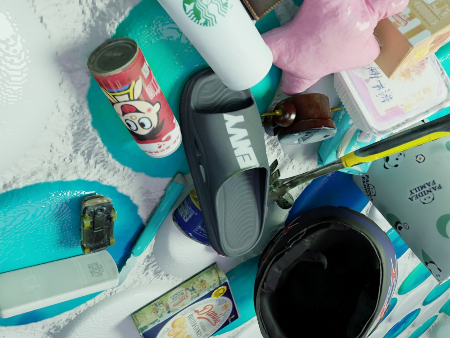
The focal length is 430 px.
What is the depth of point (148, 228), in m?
0.63
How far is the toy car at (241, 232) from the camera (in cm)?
75.0
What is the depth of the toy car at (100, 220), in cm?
55.3
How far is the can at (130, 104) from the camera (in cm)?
46.3
